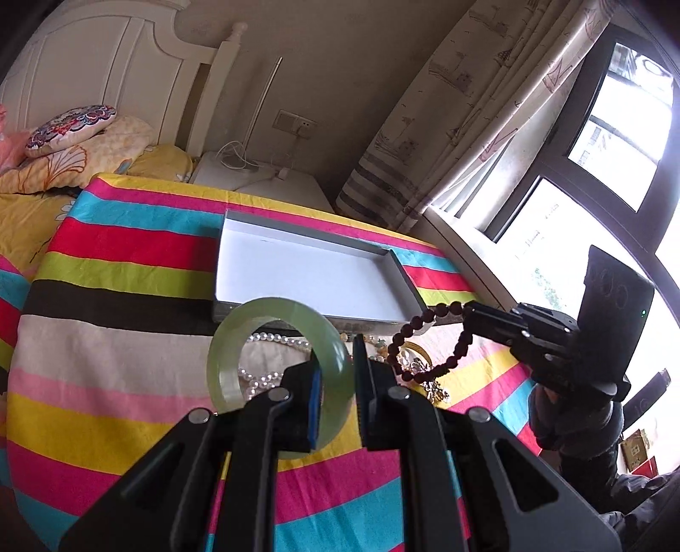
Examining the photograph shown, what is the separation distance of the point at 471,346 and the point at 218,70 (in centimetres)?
113.1

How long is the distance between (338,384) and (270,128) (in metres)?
1.10

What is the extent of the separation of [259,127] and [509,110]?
0.91 m

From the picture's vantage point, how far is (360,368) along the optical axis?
0.09 m

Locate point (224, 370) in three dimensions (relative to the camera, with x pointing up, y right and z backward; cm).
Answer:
(-4.5, -5.7, -11.5)

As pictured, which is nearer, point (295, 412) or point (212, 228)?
point (295, 412)

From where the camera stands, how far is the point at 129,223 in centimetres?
25.9

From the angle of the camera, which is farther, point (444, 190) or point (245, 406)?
point (444, 190)

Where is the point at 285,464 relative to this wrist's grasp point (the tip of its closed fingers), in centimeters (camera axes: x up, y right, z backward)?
(-11.0, -4.2, -3.5)

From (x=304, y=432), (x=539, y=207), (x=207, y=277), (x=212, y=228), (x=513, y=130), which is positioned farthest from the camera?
(x=539, y=207)

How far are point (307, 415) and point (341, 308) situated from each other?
261 millimetres

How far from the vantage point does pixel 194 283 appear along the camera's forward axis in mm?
254

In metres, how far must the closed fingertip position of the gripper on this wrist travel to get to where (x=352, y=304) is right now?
0.22

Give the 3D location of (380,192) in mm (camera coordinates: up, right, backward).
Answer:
(320, 152, -920)

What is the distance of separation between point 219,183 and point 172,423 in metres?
0.75

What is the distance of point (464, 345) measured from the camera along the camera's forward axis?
0.18 m

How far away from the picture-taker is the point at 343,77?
0.85 meters

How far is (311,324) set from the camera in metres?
0.11

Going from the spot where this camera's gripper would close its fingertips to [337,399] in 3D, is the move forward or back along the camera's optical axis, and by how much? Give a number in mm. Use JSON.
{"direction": "back", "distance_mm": 30}

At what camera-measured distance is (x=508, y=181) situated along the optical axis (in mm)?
836

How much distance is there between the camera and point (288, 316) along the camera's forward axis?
0.380 ft

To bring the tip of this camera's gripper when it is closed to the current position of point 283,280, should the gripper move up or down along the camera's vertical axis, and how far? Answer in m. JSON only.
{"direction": "up", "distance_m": 0.034}

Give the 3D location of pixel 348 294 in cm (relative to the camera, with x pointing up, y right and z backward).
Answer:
(-2.1, 1.3, -36.0)

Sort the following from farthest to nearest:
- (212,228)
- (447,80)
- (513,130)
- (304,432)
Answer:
1. (447,80)
2. (513,130)
3. (212,228)
4. (304,432)

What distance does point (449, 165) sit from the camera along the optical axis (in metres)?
0.67

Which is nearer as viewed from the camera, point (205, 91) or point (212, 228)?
point (212, 228)

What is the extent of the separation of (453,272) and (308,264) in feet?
1.41
